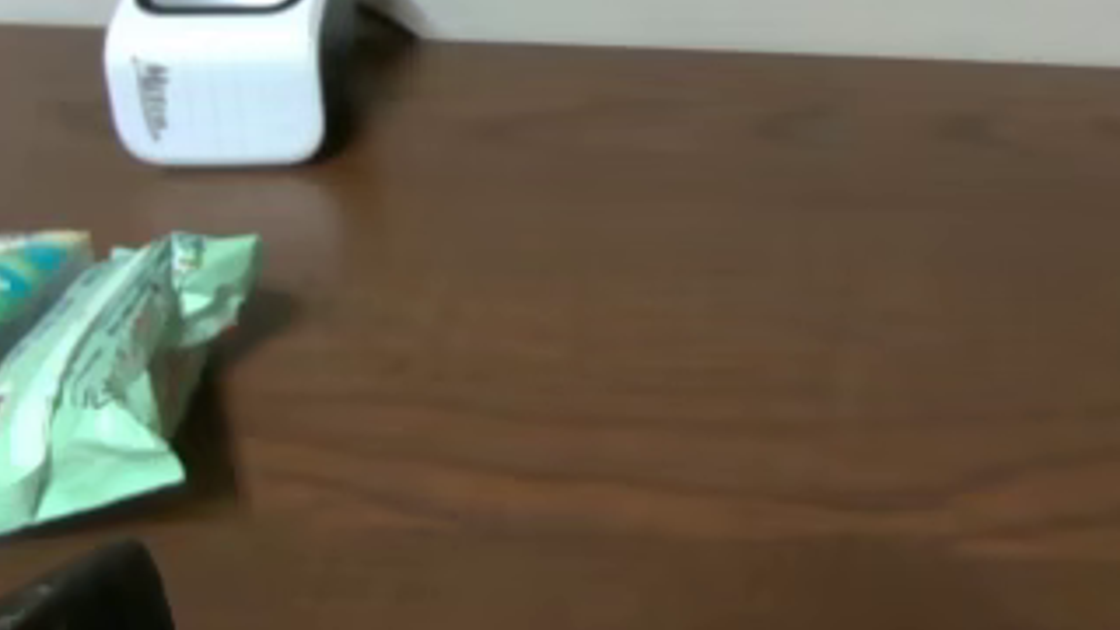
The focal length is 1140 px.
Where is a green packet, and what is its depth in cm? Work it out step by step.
Location: (57, 442)
Endpoints: (7, 531), (230, 239)
Apparent span = sqrt((230 - 7)^2 + (531 - 239)^2) = 367 px
True span: about 10.5 cm
Distance from the camera = focal length * true span / apparent span = 1140 * 10.5 / 367 = 32.6 cm
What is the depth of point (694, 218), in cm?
46.4
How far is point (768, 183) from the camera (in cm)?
49.1
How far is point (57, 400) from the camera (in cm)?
30.2
